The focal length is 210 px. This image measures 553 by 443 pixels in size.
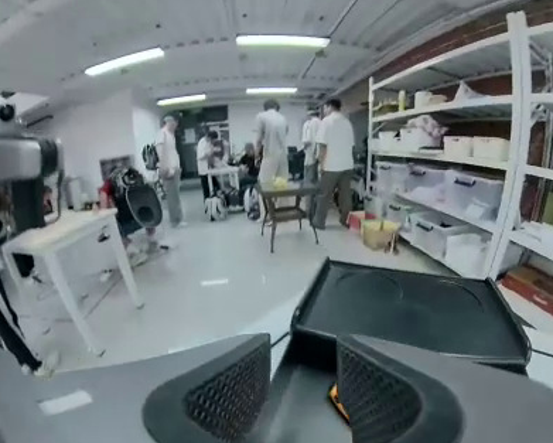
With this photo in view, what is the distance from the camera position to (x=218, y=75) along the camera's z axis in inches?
167.78

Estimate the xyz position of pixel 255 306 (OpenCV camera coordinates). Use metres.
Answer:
(-0.160, 0.608, 1.477)

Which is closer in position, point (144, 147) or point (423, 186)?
point (423, 186)

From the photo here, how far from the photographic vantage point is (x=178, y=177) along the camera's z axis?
9.921 feet

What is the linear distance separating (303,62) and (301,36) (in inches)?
70.31

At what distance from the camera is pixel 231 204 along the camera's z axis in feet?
12.173

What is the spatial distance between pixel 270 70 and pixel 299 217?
3.765m

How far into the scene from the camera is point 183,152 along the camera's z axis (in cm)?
580.7

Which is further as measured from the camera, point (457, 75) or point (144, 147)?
point (144, 147)

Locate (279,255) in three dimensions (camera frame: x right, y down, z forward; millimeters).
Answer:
(26, 349, 2172)

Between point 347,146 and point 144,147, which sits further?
point 144,147

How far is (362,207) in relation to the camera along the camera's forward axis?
339.0 cm

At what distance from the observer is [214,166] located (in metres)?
3.996

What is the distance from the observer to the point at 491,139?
0.954 metres

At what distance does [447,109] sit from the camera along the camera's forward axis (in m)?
1.302

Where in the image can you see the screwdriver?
(335, 401)

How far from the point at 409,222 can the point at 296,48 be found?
3.437 metres

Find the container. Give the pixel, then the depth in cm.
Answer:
(416, 314), 20.1 cm

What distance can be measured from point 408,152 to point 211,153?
3290 mm
